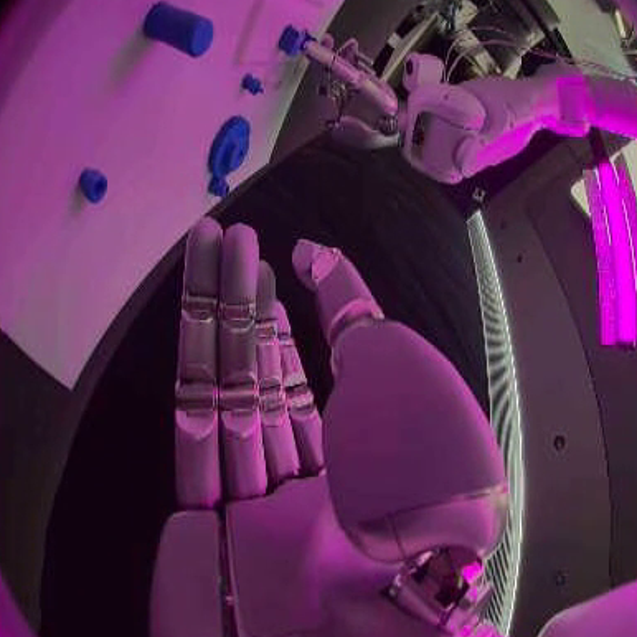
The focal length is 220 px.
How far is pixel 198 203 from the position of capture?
0.763 feet

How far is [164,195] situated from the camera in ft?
0.540

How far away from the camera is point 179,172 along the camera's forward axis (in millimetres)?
167

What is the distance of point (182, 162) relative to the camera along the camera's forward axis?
163 mm

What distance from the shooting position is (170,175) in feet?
0.519

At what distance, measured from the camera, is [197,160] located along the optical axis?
18.3cm

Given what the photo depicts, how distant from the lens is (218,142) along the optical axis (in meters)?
0.192

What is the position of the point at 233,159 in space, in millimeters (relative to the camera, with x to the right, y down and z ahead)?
(-96, -142, 215)

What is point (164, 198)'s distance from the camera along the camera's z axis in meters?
0.167

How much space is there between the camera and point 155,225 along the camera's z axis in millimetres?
175
